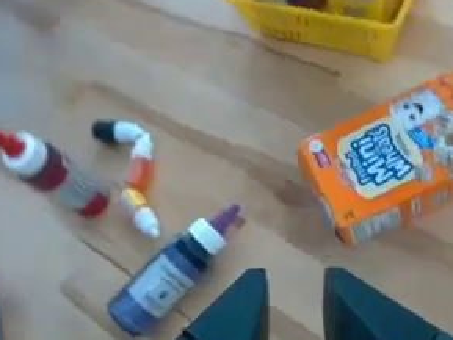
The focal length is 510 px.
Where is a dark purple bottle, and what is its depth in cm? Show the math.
Location: (170, 271)
Opposite edges: (119, 326), (239, 207)
Apparent size = sqrt((239 - 119)**2 + (326 - 207)**2) = 169 px
Actual size ~ 12.0 cm
Distance = focal length * actual size / apparent size = 510 * 12.0 / 169 = 36.2 cm
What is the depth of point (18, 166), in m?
0.36
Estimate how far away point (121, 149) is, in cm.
45.6
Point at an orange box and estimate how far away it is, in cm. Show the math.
Location: (405, 157)
Opposite edges: (380, 104), (430, 210)
Apparent size = sqrt((430 - 380)**2 + (210 - 104)**2) = 117 px
Actual size ~ 8.0 cm
Distance = focal length * actual size / apparent size = 510 * 8.0 / 117 = 34.9 cm
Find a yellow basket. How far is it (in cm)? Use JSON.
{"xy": [326, 8], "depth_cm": 40.8}
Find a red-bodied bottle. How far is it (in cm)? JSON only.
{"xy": [46, 173], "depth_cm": 37.0}
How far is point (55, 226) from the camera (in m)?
0.45
